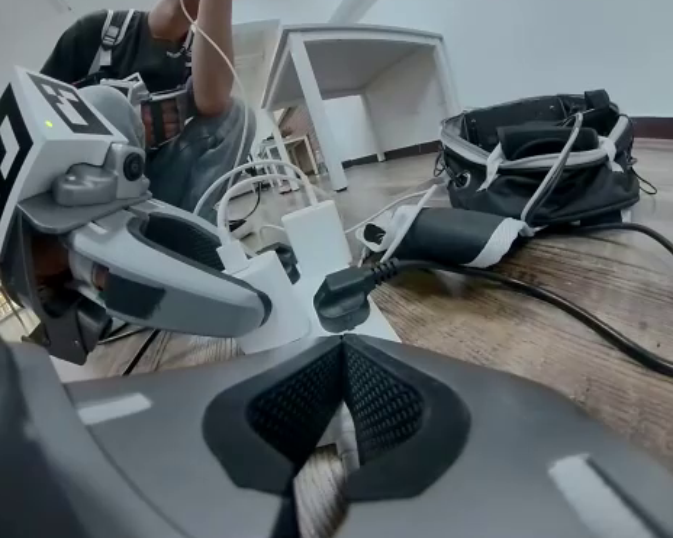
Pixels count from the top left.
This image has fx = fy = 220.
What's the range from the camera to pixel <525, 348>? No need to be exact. Estimated at 4 in.
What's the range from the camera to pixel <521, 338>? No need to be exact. Estimated at 4 in.
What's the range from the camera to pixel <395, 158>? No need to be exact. Estimated at 71 in.
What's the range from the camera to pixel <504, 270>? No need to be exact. Estimated at 7 in.
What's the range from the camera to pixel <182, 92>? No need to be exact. Estimated at 12 in.
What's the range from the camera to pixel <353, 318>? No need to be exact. Estimated at 6 in.
